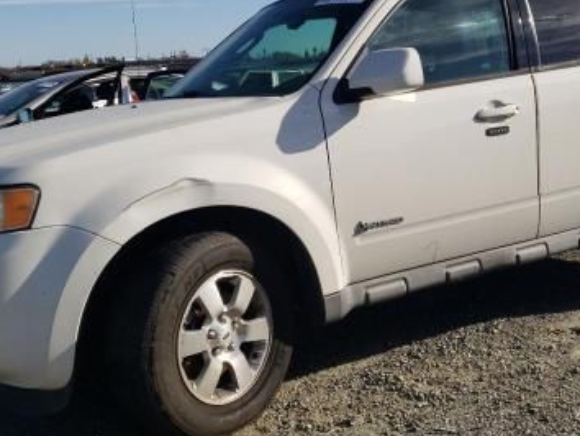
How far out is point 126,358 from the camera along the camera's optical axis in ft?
11.3

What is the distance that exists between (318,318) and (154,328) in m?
0.83

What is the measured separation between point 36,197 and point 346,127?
53.1 inches

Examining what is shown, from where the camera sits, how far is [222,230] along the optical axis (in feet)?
12.4

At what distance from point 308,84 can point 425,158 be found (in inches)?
25.4

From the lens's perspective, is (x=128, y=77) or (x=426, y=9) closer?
(x=426, y=9)

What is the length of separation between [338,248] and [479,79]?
1.16m

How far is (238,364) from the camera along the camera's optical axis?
371cm

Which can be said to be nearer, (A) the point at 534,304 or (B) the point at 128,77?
(A) the point at 534,304

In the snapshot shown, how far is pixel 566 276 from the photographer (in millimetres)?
5785

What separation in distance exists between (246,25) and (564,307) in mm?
2443

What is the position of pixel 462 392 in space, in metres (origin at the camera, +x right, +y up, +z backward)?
(0.78, -0.78, -4.02)

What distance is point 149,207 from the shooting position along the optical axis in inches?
138

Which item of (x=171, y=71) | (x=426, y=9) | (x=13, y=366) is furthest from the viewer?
(x=171, y=71)

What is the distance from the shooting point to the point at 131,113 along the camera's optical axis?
4.16m

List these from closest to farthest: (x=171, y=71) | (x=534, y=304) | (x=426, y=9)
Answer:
1. (x=426, y=9)
2. (x=534, y=304)
3. (x=171, y=71)

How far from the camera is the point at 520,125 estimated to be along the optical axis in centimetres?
440

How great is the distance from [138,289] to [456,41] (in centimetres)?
202

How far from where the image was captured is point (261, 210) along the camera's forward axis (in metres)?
3.71

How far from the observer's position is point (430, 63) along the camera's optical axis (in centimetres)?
427

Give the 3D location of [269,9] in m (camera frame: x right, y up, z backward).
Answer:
(-0.12, 1.18, -5.06)

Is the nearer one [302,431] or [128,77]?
[302,431]

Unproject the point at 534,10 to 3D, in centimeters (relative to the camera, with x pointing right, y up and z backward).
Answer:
(130, 110, -463)
